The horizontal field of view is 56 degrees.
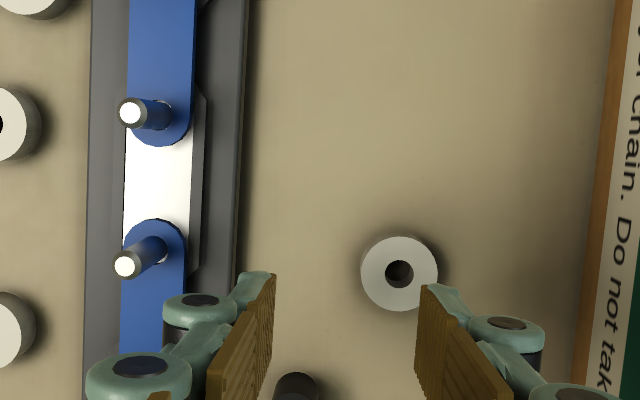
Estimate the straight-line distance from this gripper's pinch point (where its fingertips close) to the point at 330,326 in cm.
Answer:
9.9

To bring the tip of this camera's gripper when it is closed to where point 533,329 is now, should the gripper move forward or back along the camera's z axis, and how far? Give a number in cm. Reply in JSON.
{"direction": "back", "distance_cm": 2.7}

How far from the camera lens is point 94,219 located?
278mm

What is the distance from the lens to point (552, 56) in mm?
274

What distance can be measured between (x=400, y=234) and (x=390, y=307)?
3.4 centimetres

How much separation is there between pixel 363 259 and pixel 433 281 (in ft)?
0.110

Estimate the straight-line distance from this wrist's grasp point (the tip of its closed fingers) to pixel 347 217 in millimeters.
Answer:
99

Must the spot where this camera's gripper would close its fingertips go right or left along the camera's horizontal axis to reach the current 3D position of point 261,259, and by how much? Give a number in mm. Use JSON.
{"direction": "left", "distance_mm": 37}

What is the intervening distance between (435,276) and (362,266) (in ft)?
0.110

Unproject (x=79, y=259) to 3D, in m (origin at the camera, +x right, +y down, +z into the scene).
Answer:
(-0.118, 0.029, 0.293)

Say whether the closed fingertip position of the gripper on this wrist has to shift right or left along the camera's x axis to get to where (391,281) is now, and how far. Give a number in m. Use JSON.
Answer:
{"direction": "right", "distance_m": 0.025}

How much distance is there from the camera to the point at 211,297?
0.175 meters

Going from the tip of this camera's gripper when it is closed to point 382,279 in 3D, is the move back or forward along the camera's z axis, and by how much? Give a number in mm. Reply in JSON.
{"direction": "forward", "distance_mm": 80}

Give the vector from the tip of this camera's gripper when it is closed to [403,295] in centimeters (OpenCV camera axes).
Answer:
(3.0, -0.3, 8.0)

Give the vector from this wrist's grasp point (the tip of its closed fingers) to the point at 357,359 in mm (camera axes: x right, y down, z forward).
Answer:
(10, 31, 99)

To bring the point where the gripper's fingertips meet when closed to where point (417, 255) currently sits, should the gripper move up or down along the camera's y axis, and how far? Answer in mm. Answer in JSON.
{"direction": "up", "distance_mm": 22}

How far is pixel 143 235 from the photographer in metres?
0.268

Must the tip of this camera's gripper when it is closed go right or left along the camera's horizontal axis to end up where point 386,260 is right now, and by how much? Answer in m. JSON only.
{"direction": "right", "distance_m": 0.022}

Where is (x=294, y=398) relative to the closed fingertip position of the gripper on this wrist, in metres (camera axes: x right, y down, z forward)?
(-0.020, 0.043, 0.077)

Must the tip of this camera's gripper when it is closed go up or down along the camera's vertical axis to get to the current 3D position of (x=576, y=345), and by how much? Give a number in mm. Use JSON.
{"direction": "down", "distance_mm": 22}
